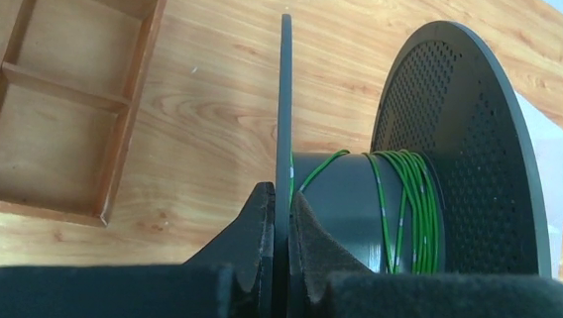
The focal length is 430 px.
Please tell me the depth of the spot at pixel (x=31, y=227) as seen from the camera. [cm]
Maybe 30.7 cm.
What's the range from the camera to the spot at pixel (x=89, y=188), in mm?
Around 325 mm.
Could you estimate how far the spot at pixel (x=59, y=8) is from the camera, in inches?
Close to 12.6 in.
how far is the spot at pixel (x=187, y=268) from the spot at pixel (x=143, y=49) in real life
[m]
Best guess: 0.312 m.
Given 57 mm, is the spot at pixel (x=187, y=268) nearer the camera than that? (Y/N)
Y
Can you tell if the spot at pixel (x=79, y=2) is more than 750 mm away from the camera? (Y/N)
N
